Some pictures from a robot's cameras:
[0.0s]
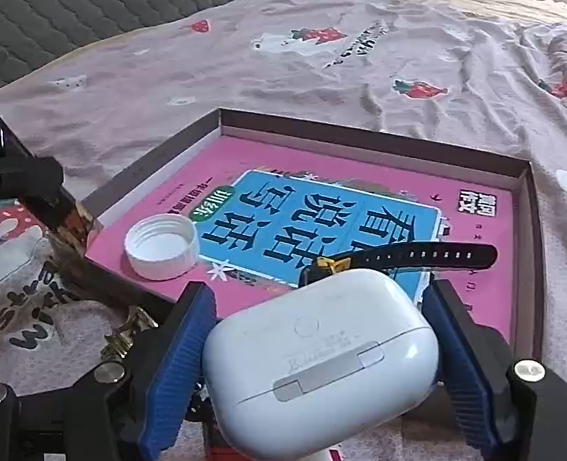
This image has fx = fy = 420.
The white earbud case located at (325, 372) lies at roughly 4 inches from the camera.
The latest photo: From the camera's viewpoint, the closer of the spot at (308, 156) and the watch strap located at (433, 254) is the watch strap located at (433, 254).
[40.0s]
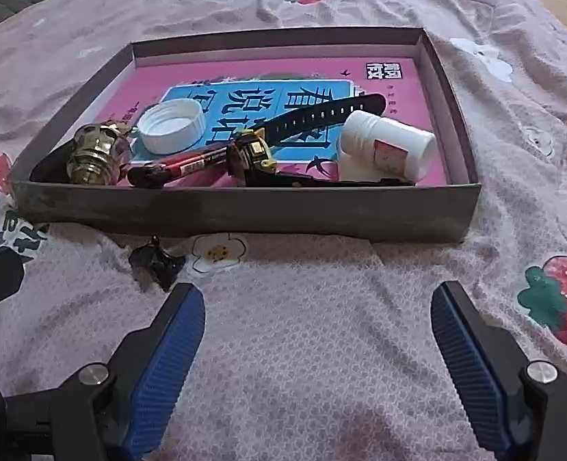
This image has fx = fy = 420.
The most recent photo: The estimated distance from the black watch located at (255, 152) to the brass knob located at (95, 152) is 4 inches.
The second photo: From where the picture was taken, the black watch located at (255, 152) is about 8 inches away.
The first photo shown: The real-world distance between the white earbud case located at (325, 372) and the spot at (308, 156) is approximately 12 inches.
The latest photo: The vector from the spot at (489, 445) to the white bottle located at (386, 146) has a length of 6 inches.
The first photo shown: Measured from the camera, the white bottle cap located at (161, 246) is 11 inches away.
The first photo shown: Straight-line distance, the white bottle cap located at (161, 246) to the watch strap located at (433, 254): 7 inches.
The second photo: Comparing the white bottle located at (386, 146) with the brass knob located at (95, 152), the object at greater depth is the brass knob.
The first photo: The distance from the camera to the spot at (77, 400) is 3 inches.
